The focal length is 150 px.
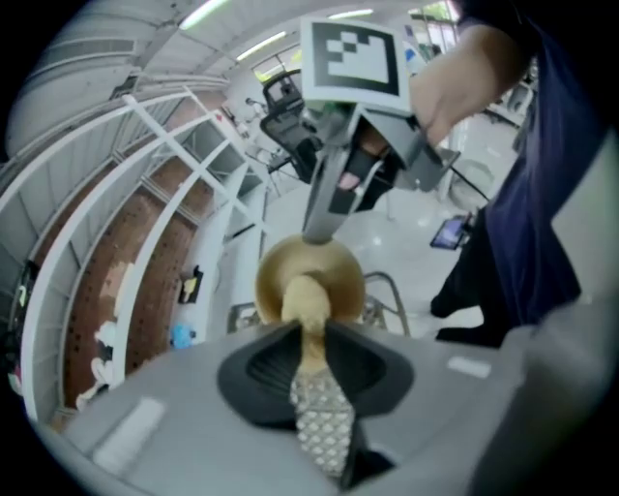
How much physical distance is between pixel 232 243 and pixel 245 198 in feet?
2.768

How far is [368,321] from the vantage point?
1.037ft

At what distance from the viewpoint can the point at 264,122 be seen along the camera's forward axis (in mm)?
657

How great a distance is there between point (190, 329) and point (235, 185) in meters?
1.391

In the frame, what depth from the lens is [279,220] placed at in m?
1.665

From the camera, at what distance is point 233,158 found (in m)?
1.700

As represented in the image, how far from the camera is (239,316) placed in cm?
49.8

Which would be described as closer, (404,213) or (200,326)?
(200,326)

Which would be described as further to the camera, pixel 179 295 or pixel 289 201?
pixel 289 201

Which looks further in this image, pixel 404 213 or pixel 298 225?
pixel 298 225

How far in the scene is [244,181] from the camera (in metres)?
1.974

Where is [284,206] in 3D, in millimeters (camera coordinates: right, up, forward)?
(-312, 494, 1746)

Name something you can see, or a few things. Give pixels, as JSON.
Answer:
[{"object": "bowl", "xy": [334, 276]}, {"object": "yellow sponge", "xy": [305, 303]}]

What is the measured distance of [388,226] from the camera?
101.7 centimetres

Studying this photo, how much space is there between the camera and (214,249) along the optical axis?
3.043 ft

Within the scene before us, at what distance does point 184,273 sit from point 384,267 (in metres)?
1.389

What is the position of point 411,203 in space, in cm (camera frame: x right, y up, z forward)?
(82.0, 34.7, 101.3)

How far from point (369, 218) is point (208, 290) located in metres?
1.253
